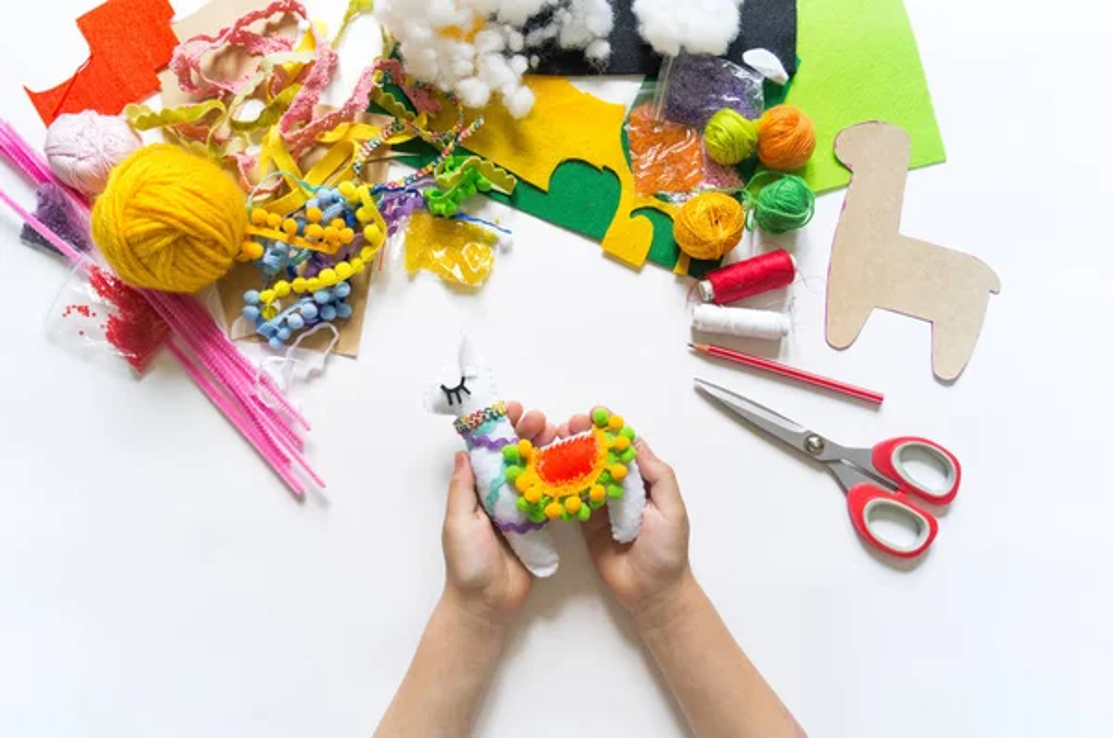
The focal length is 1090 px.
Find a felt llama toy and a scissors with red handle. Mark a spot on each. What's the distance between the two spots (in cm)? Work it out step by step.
Felt llama toy: at (538, 470), depth ≈ 73.3 cm
Scissors with red handle: at (865, 473), depth ≈ 80.2 cm
Gap across the image ≈ 23.9 cm
Depth gap = 80.2 - 73.3 = 6.9 cm
Total distance = √(gap across the image² + depth gap²) = √(23.9² + 6.9²) = 24.9 cm
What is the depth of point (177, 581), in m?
0.799
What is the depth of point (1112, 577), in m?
0.820
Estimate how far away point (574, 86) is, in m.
0.832
